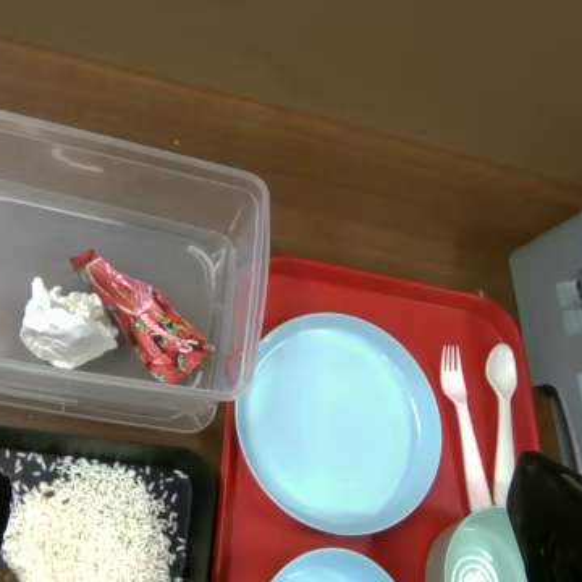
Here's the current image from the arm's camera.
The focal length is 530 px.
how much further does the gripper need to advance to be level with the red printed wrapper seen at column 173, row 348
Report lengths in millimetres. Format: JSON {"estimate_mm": 299}
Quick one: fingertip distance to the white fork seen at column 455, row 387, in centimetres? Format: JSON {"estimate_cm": 44.7}
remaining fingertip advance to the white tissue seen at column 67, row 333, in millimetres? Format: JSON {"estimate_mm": 252}
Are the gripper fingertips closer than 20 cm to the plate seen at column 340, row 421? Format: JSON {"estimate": false}
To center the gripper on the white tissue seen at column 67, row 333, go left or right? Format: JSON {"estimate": "left"}
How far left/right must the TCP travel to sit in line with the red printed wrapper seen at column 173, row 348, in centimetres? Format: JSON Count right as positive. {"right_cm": -7.2}
